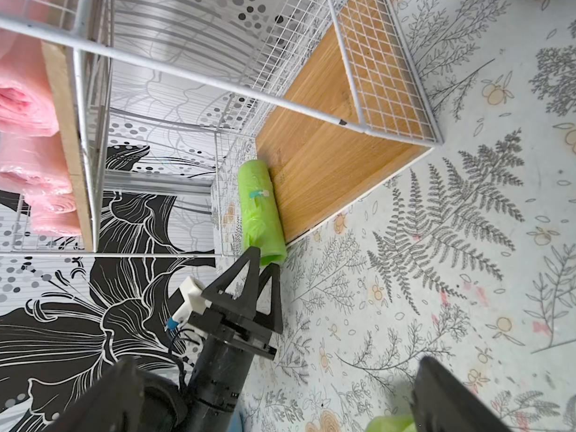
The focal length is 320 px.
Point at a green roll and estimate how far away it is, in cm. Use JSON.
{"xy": [263, 233], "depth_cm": 41.0}
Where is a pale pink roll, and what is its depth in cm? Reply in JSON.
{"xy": [26, 161], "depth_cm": 21.0}
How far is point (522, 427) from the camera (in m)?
0.189
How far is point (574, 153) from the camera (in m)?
0.176
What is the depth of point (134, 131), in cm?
66.1
